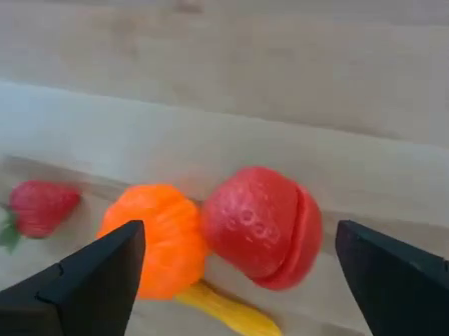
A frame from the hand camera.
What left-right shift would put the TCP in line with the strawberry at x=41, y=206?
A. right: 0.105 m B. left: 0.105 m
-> B.
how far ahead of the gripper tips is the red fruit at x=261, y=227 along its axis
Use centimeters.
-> 0.7 cm
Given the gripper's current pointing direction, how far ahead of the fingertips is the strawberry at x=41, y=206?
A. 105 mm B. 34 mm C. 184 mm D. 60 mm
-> D.
